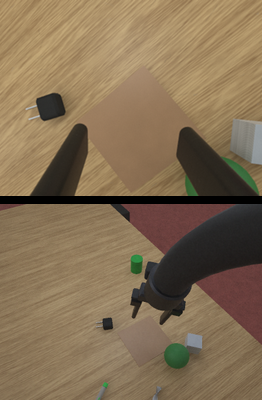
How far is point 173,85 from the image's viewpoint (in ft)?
0.60

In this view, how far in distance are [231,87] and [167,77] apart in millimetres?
66

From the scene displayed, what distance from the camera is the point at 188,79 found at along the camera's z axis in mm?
182

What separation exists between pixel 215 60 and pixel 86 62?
0.476 feet

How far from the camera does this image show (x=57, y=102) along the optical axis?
6.89 inches

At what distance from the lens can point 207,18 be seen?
0.592ft

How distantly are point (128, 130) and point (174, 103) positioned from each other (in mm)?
60

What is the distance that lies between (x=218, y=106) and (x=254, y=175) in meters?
0.08

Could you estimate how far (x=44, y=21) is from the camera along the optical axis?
19.2 centimetres

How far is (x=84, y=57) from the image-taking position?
189mm

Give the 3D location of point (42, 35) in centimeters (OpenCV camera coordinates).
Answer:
(-11.2, -7.9, 19.3)

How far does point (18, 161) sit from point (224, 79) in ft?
0.88

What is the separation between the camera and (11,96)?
0.643 ft

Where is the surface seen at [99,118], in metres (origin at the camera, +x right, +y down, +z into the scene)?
(-0.038, 0.024, 0.187)

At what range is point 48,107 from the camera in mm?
173

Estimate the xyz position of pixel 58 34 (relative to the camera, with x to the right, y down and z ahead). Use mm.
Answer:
(-90, -79, 191)

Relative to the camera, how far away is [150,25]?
18.4cm
